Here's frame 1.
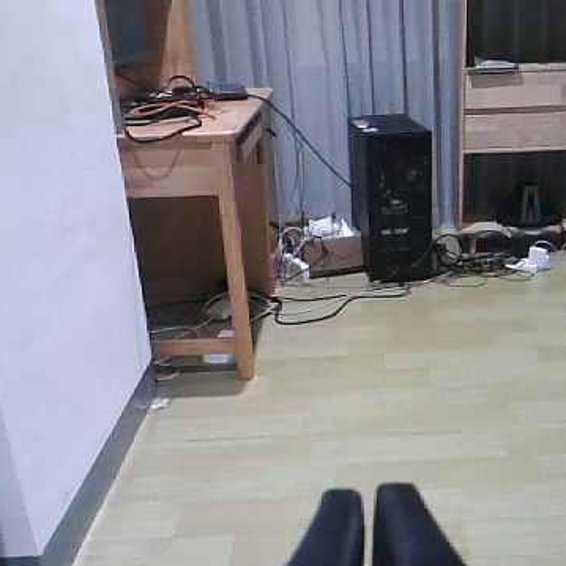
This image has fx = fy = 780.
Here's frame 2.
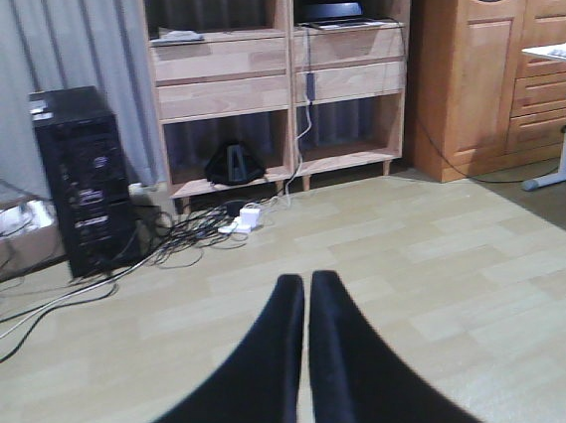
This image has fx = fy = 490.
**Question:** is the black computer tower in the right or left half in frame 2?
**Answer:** Left

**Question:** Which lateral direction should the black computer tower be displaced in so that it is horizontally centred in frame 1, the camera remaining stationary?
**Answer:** Left

